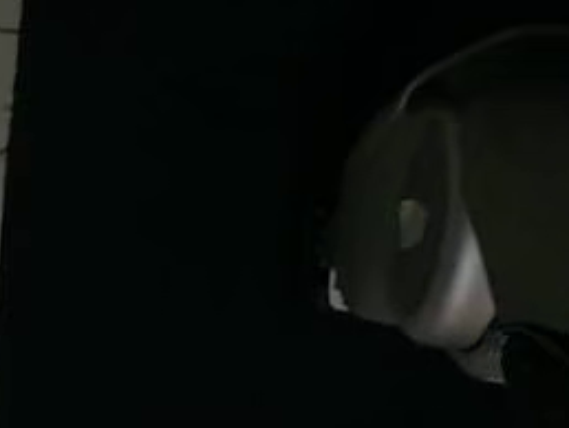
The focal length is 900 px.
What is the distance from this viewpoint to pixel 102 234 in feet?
1.78

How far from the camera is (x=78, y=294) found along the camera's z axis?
545 mm

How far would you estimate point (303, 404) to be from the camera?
0.58 m

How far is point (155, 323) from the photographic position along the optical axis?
0.55 meters

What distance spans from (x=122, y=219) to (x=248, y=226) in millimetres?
77

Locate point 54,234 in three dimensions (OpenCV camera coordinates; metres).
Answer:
(-0.141, 0.013, 0.540)

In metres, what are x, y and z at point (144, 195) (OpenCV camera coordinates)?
(-0.086, -0.011, 0.543)

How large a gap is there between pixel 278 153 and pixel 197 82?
6.5 centimetres

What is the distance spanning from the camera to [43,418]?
1.820 feet

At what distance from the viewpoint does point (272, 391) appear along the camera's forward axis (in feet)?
1.88

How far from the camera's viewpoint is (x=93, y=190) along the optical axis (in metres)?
0.54

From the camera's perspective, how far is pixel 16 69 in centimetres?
52.7

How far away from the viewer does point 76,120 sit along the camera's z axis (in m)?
0.53

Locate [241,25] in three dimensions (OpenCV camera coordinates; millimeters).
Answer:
(-27, -112, 541)
